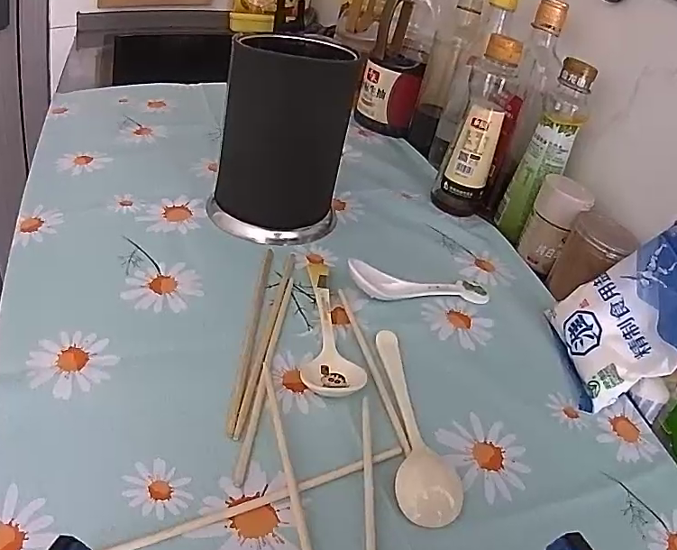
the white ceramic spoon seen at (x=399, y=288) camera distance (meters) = 0.454
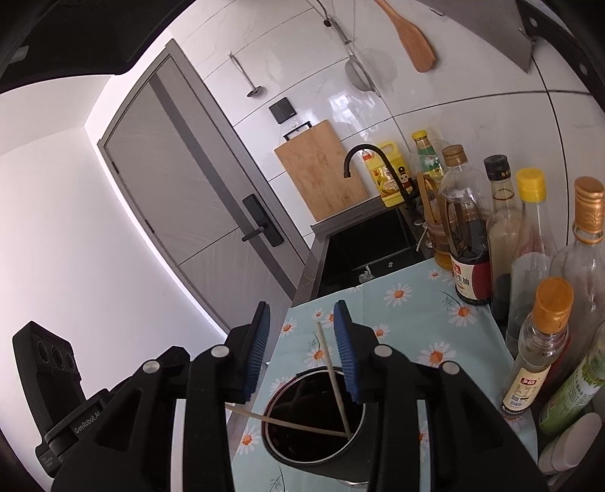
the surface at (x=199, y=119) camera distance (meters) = 0.910
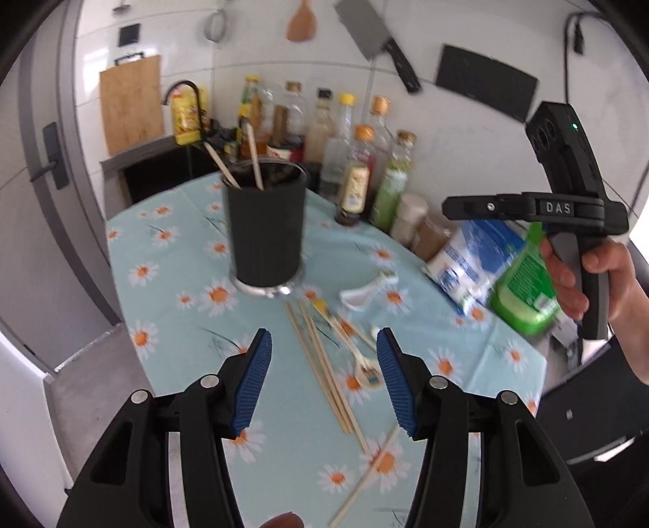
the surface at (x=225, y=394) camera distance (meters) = 0.073
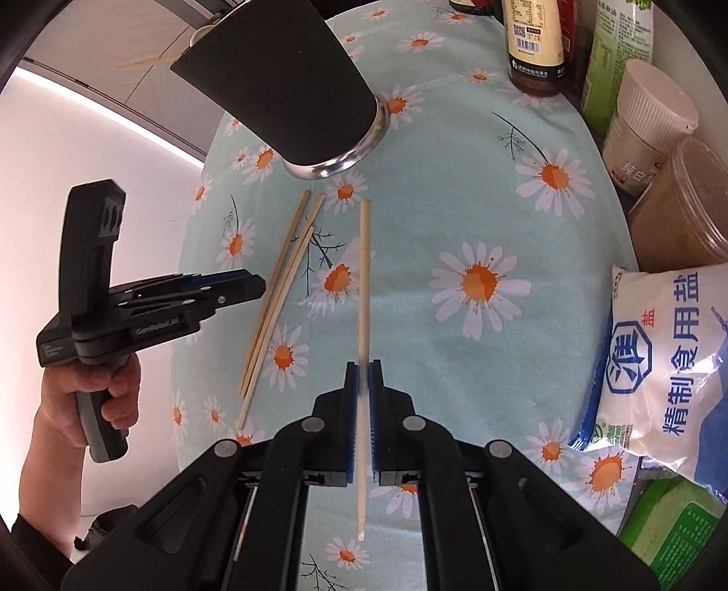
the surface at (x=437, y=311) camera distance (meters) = 0.171
